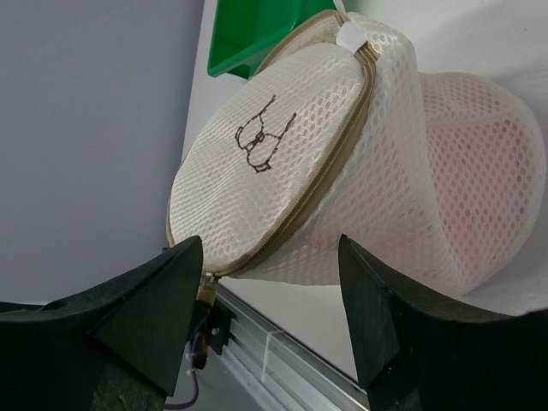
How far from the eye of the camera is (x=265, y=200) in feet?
0.50

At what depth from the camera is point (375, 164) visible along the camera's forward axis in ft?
0.46

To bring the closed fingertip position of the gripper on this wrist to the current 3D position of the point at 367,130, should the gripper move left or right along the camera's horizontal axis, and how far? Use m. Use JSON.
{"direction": "right", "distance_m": 0.040}

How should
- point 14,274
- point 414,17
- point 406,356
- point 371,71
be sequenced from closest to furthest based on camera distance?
point 406,356, point 371,71, point 414,17, point 14,274

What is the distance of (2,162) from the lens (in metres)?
0.65

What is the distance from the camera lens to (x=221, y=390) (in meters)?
0.51

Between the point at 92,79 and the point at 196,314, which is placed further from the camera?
the point at 92,79

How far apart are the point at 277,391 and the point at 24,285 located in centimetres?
59.5

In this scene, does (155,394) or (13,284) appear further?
(13,284)

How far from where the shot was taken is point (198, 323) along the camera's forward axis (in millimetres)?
176

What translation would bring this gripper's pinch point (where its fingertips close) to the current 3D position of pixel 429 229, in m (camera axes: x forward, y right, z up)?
(0.014, 0.077, 0.006)

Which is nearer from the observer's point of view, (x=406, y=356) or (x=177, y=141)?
(x=406, y=356)

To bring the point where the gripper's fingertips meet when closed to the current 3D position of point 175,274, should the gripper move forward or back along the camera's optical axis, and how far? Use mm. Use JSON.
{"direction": "back", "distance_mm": 36}

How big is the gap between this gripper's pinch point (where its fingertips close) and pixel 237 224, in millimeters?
19

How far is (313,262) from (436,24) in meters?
0.24

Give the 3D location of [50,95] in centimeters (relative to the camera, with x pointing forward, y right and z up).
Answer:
(67.8, -47.0, 22.0)

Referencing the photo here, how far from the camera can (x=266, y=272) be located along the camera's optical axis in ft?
0.50

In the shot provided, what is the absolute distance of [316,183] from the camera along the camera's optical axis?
0.14 metres

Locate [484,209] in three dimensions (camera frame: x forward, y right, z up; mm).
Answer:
(182, 111, -3)

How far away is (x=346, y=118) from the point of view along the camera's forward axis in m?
0.14

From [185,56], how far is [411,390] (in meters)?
0.89

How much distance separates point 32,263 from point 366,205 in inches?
30.54

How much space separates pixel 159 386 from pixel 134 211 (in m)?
0.75

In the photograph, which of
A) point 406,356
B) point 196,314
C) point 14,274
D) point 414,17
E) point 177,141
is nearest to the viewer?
point 406,356

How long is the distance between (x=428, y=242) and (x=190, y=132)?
2.238 feet

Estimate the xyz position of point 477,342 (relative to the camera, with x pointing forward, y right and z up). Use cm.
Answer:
(4.6, 2.7, -1.9)

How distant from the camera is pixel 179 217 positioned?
20.5 centimetres
